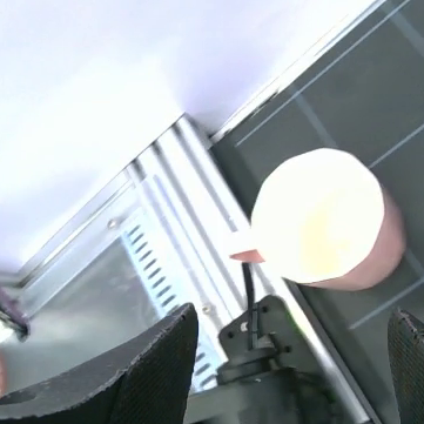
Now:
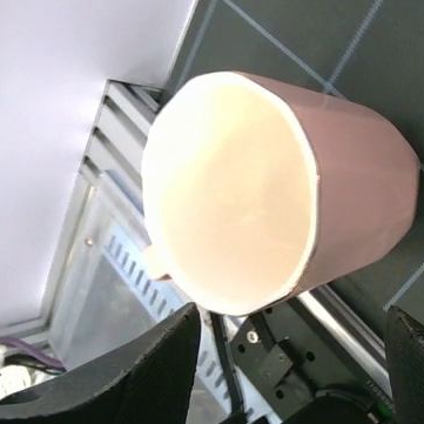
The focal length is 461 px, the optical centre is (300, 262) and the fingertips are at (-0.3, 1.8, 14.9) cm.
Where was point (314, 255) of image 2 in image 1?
[361, 263]
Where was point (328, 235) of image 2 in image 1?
[373, 254]
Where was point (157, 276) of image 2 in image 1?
[233, 253]
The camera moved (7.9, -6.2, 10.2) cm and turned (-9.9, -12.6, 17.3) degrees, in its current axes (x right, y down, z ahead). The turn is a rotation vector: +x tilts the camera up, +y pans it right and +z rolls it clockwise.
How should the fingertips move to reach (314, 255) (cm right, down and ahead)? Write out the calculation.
Match in image 1: (361, 263)
Lens distortion: small
Without the rotation = (361, 263) rotated by (9.9, 12.6, -17.3) degrees = (455, 146)
Disparity in x = 455 − 314 = 141 px
Pixels from centre = 455 − 300 = 155 px
Depth = (focal length × move right − pixels from centre × move ahead) ÷ disparity = (461 × 7.9 − 155 × 10.2) ÷ 141 = (3641.9 − 1581) ÷ 141 = 2060.9 ÷ 141 = 14.6 cm
Right of the camera = (x − centre x) × depth ÷ focal length = (314 − 300) × 14.6 ÷ 461 = 0.4 cm
Down from the camera = (y − centre y) × depth ÷ focal length = (255 − 262) × 14.6 ÷ 461 = -0.2 cm
Offset = (right, down, depth) − fingertips = (0.4, -0.2, 14.6) − (-0.3, 1.8, 14.9) = (0.7, -2.0, -0.3) cm
Between the fingers? maybe
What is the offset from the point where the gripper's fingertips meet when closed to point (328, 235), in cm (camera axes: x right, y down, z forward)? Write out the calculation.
Match in image 1: (373, 254)
Lens distortion: small
Without the rotation = (373, 254) rotated by (9.9, 12.6, -17.3) degrees = (465, 132)
Disparity in x = 465 − 328 = 137 px
Pixels from centre = 465 − 300 = 165 px
Depth = (focal length × move right − pixels from centre × move ahead) ÷ disparity = (461 × 7.9 − 165 × 10.2) ÷ 137 = (3641.9 − 1683) ÷ 137 = 1958.9 ÷ 137 = 14.3 cm
Right of the camera = (x − centre x) × depth ÷ focal length = (328 − 300) × 14.3 ÷ 461 = 0.9 cm
Down from the camera = (y − centre y) × depth ÷ focal length = (235 − 262) × 14.3 ÷ 461 = -0.8 cm
Offset = (right, down, depth) − fingertips = (0.9, -0.8, 14.3) − (-0.3, 1.8, 14.9) = (1.2, -2.6, -0.6) cm
Between the fingers? no
